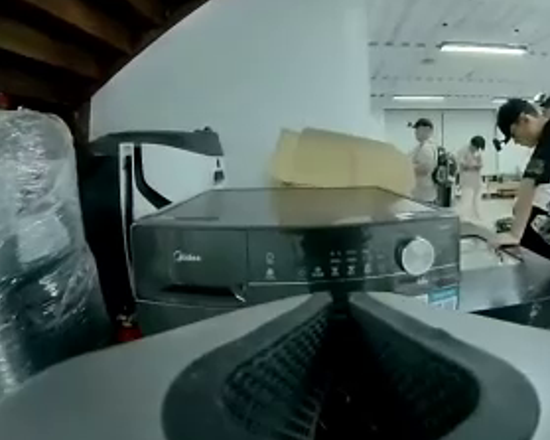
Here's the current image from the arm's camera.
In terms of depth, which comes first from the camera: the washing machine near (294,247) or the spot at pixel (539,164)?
the washing machine near (294,247)
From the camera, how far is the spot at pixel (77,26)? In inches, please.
about 46 in
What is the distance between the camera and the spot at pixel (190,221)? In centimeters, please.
about 51 cm
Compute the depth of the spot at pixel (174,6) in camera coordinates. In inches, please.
about 59 in
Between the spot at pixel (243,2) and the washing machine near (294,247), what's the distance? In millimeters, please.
about 1644 mm
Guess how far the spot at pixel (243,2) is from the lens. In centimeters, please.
about 146 cm
